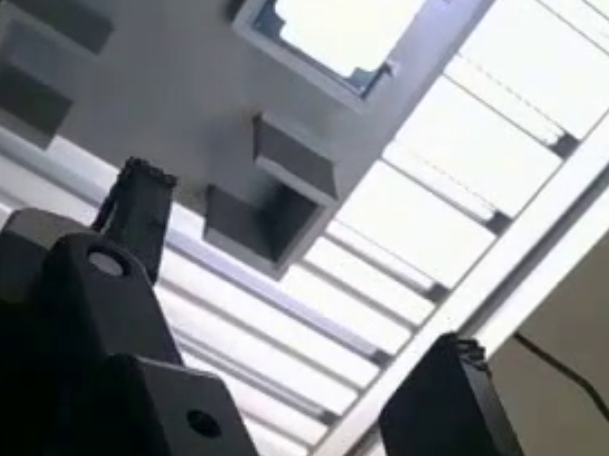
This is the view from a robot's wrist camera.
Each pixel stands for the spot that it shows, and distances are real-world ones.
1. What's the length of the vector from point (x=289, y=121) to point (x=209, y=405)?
256 mm
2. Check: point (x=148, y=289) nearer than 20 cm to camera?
yes
